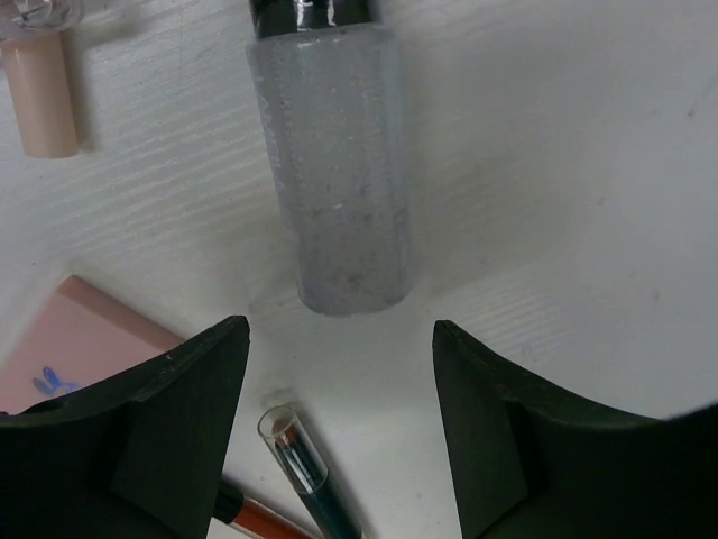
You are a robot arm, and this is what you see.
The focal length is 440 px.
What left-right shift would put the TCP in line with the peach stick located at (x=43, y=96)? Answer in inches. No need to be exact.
3 to the left
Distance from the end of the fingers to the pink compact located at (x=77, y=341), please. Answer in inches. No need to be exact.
3
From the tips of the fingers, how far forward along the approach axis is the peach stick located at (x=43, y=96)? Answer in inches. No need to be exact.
1
